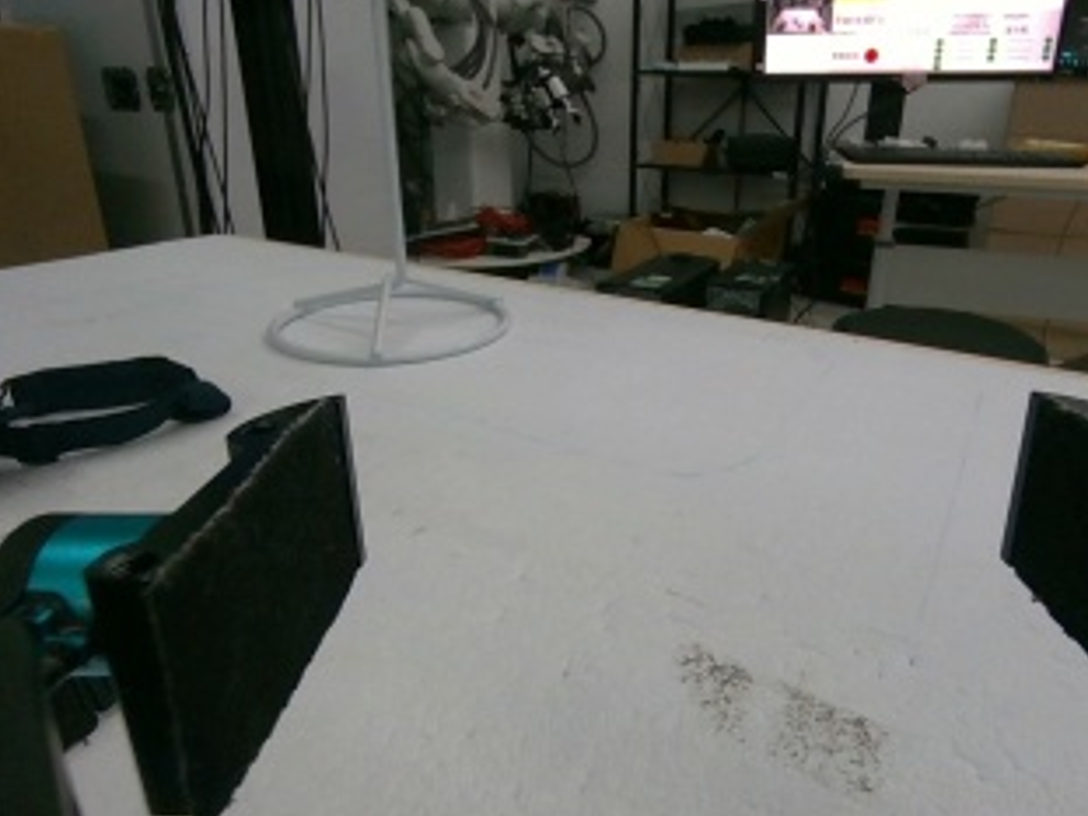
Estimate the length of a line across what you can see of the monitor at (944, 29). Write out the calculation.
True size ≈ 58.4 cm
Opposite edges: (760, 29), (1058, 29)
Size in pixels = 1058 - 760 = 298 px
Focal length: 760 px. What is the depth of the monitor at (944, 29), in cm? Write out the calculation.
Depth = focal length * true size / size in pixels = 760 * 58.4 / 298 = 148.9 cm
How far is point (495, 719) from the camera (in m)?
0.175
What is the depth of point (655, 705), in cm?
18.0
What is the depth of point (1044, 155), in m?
1.422
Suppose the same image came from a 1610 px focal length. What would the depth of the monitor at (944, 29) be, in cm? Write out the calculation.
Depth = focal length * true size / size in pixels = 1610 * 58.4 / 298 = 315.5 cm
